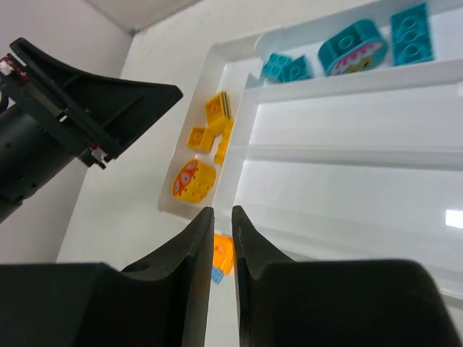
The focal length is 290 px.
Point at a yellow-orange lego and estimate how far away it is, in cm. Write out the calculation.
Pixel: (195, 180)
Edges: (185, 200), (203, 163)
Span in pixels = √((203 − 185)² + (200 − 163)²) = 41 px
True span ≈ 5.7 cm
Depth = focal length × true span ÷ span in pixels = 290 × 5.7 ÷ 41 = 40.3 cm
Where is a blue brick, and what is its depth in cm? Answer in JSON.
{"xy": [298, 70], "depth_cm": 34.0}
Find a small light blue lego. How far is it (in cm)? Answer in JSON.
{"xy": [412, 45], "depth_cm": 25.9}
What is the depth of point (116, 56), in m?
0.807
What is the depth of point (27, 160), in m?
0.201
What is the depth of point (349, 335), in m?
0.029
